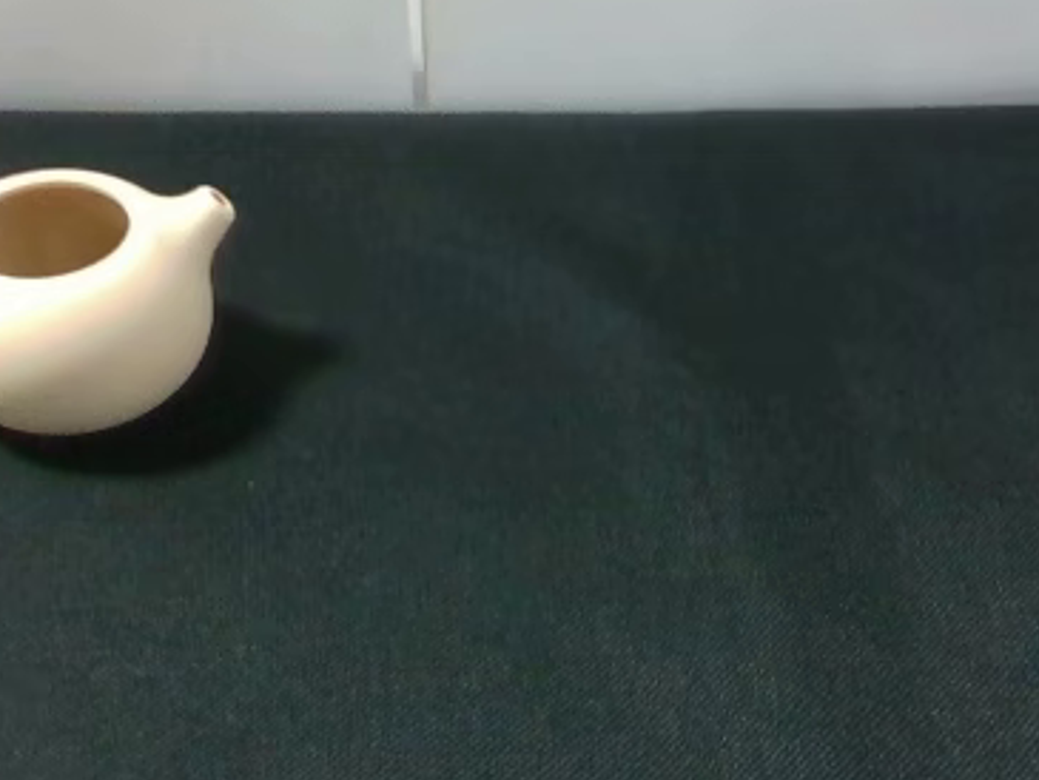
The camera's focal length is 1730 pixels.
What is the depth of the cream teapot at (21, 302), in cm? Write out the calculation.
Real size ≈ 7.9 cm
Endpoints: (5, 427), (39, 170)
Apparent size = √((39 − 5)² + (427 − 170)²) = 259 px
Distance from the camera = focal length × real size / apparent size = 1730 × 7.9 / 259 = 52.8 cm
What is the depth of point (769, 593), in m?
0.50
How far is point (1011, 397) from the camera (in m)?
0.56
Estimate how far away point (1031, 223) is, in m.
0.63
